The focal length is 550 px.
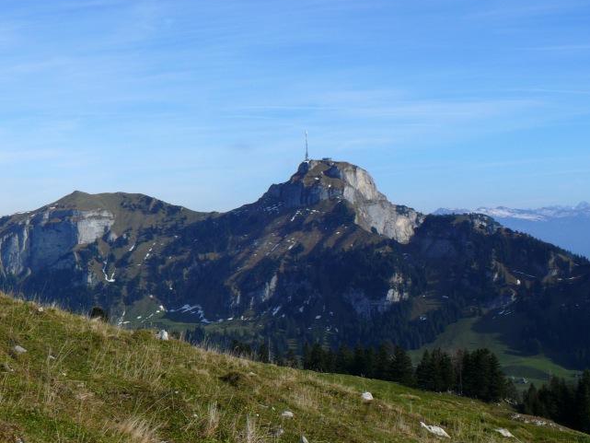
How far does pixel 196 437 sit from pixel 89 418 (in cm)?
272

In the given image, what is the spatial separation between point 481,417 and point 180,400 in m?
23.1

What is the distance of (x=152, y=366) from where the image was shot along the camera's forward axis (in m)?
19.8

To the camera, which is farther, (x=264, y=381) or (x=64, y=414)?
(x=264, y=381)

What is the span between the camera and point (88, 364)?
18.4 metres

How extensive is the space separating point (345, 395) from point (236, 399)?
26.4 ft

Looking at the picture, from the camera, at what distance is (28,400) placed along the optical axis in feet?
43.3

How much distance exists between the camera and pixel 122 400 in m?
15.9

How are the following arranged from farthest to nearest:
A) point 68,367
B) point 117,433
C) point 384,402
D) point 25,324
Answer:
point 384,402, point 25,324, point 68,367, point 117,433

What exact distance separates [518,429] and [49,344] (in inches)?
999

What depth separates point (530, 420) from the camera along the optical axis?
4595 centimetres

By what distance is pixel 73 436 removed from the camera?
1179 cm

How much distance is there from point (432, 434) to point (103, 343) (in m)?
13.6

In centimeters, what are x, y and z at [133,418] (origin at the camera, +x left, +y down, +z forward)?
(409, 500, 1397)

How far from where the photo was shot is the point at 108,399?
51.3 ft

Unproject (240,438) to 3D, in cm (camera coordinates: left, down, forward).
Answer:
(145, 580, 1471)

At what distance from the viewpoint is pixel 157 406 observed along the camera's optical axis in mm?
15697

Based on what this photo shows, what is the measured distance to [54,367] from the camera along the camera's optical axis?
54.9ft

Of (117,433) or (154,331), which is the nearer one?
(117,433)

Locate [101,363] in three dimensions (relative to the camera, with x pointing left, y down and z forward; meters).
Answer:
(6.59, 4.84, 18.81)

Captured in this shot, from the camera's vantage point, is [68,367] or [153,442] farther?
[68,367]

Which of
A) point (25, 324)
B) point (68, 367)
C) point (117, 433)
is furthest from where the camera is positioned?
point (25, 324)

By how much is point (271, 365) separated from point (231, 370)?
1082 cm
